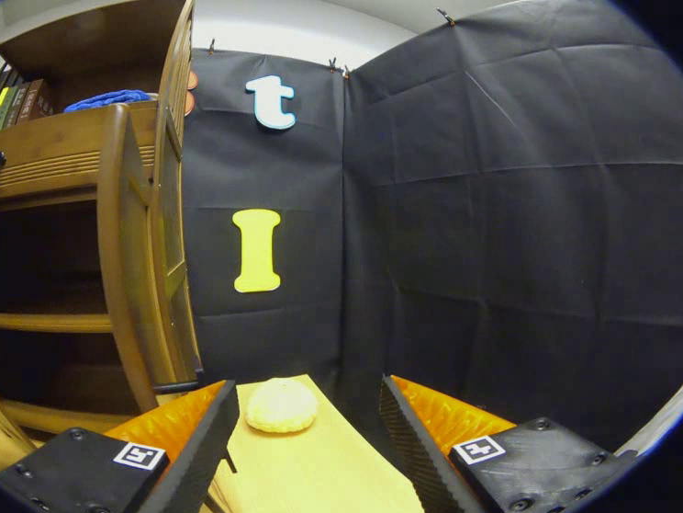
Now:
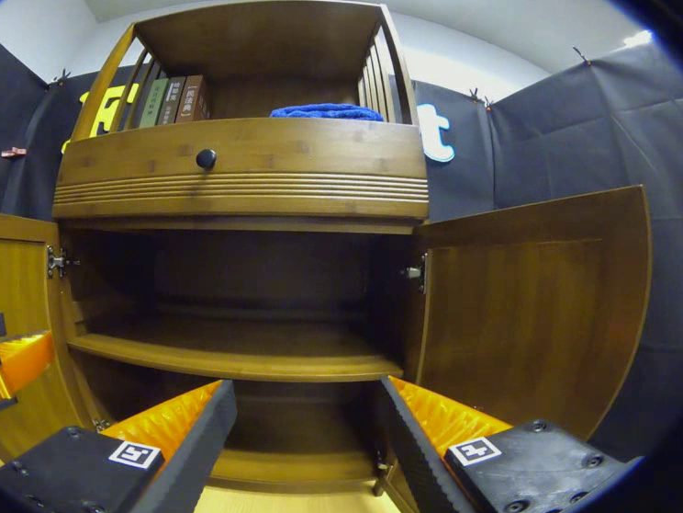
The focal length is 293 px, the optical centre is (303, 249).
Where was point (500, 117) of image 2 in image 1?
[355, 83]
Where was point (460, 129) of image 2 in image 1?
[308, 97]
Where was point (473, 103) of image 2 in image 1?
[329, 72]
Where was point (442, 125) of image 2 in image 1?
[286, 94]
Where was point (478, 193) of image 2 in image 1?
[324, 157]
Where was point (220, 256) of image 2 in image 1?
[53, 238]
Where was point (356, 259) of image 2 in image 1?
hidden
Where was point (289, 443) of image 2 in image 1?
[129, 407]
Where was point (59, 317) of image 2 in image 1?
out of view
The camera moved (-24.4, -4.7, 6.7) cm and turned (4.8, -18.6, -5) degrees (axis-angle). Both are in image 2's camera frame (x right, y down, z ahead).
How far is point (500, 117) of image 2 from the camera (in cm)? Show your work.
Same point in image 1: (355, 83)
Lens distortion: too large to triangulate
Depth ≈ 104.1 cm
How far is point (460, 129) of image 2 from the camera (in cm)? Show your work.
Same point in image 1: (308, 97)
Lens distortion: too large to triangulate
Depth ≈ 109.4 cm
